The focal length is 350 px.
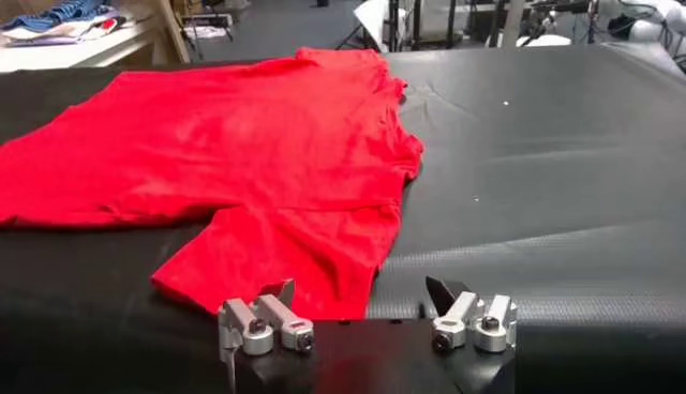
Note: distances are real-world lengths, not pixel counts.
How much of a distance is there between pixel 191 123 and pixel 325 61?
28.0 centimetres

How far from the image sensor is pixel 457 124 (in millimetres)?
436

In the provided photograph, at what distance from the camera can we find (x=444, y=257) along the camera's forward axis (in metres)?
0.270

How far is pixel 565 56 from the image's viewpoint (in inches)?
23.61

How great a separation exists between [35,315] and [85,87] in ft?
1.765

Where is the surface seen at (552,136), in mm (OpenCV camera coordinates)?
(237, -76, 400)

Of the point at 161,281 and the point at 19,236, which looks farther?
the point at 19,236

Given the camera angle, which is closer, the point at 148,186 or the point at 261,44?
the point at 148,186

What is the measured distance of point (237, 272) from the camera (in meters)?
0.259

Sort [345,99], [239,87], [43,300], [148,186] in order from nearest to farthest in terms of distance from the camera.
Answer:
[43,300]
[148,186]
[345,99]
[239,87]

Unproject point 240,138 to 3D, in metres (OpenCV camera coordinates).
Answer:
(-0.128, -0.078, 0.431)

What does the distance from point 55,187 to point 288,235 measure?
0.275 m

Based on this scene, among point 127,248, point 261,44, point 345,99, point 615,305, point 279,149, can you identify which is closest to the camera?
point 615,305

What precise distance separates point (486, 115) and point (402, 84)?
12.8 cm

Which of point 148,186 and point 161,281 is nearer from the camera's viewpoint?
point 161,281

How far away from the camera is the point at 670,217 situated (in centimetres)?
28.7

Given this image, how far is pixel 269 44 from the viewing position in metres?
3.774

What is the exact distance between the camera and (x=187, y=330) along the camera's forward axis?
236 mm

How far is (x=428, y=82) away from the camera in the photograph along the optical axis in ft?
1.789

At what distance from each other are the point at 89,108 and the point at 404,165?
0.499m

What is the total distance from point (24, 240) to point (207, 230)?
0.181 metres

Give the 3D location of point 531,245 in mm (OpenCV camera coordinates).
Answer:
(145, 34, 273)

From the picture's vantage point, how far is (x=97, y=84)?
0.646m
